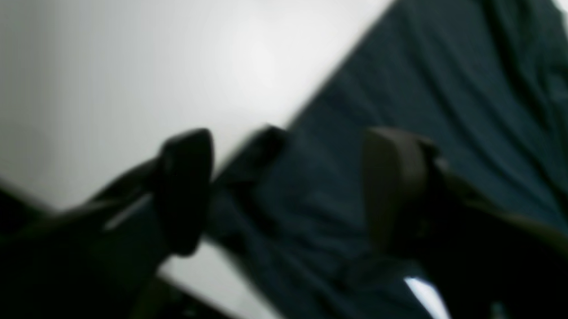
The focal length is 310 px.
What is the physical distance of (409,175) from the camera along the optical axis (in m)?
0.081

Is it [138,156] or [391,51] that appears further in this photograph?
[391,51]

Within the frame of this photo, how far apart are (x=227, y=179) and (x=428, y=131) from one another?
7.82 inches

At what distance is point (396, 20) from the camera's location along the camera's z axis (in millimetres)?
267

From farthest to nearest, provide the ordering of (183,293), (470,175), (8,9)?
(470,175) → (183,293) → (8,9)

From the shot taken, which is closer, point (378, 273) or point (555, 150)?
point (378, 273)

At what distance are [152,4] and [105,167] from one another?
0.315 ft

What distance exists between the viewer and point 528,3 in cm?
36.3

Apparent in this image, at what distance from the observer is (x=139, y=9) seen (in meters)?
0.175

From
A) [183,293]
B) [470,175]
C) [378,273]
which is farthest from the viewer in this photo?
[470,175]

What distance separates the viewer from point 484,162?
1.079ft

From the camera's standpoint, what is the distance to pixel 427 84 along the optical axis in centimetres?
28.6

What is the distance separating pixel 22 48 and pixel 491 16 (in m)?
0.409

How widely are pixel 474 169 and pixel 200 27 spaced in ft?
0.985

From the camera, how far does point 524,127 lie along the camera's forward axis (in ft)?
1.190

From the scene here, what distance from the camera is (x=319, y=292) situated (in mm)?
236

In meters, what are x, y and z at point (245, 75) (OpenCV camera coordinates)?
(-0.025, -0.056, 0.206)

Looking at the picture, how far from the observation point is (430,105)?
28.8cm

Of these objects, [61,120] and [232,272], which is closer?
[61,120]

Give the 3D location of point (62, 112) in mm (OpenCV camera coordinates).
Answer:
(-114, -24, 160)

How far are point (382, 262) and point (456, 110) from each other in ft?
0.564

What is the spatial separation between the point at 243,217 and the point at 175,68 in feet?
0.337

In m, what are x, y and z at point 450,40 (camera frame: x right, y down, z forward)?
(0.167, -0.120, 0.305)
